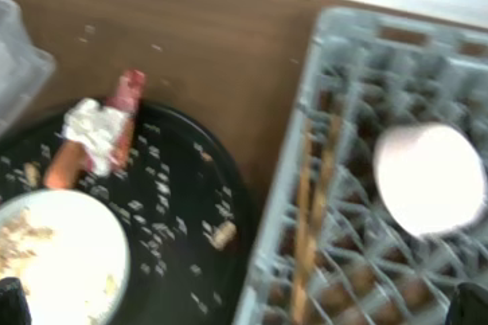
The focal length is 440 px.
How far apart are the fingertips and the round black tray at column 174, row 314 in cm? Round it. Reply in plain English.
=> Close to 39 cm.
